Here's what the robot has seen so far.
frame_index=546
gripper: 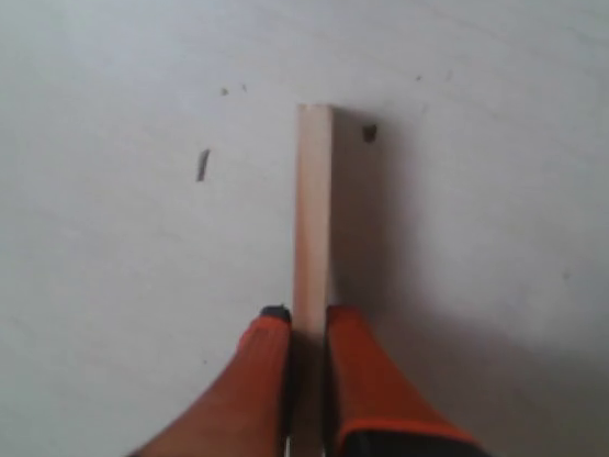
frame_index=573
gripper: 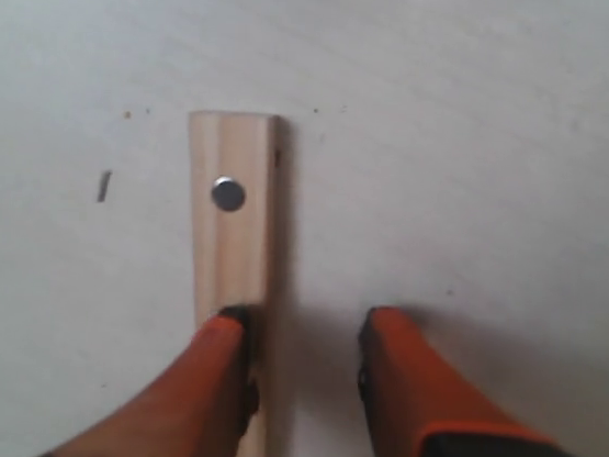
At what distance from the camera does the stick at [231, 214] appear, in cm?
10.9cm
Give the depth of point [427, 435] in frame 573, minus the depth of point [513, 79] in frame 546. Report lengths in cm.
-2.2cm
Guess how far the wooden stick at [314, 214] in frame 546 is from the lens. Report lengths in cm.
10.2cm
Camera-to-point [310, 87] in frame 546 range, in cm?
10.7cm
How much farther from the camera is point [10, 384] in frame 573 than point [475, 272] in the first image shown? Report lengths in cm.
3.1cm
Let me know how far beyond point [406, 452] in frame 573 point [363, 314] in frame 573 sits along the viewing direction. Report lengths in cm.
3.5cm
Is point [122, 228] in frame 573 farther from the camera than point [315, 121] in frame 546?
yes
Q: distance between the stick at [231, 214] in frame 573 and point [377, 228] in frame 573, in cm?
3.0cm
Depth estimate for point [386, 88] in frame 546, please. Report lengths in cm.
10.2cm
